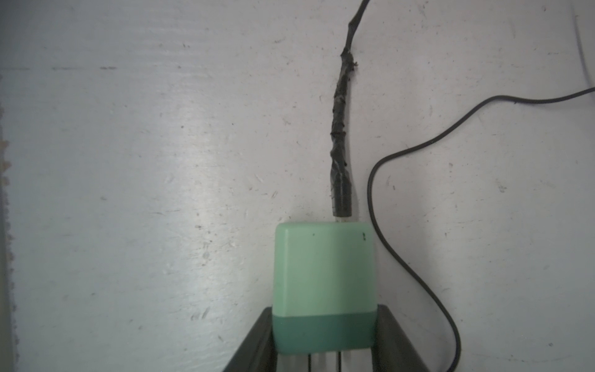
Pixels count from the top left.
Prompt: What's the spatial distance between the green plug at (x=323, y=267) and the point at (x=100, y=137)?
A) 11.2 cm B) 22.3 cm
Response: A) 11.2 cm

Prompt: Estimate depth: the point at (x=392, y=184).
A) 11.6 cm B) 6.4 cm
Response: A) 11.6 cm

Prompt: What is the distance between the camera and the green plug at (x=323, y=267)?
A) 3.8 cm B) 16.7 cm C) 8.0 cm
Response: C) 8.0 cm

